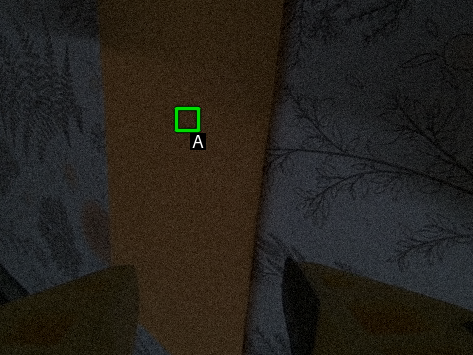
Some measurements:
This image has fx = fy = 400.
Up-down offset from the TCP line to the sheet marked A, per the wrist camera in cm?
up: 0.7 centimeters

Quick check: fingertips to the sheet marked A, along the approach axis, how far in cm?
7.8 centimeters

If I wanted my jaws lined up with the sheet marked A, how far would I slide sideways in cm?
left: 0.9 centimeters

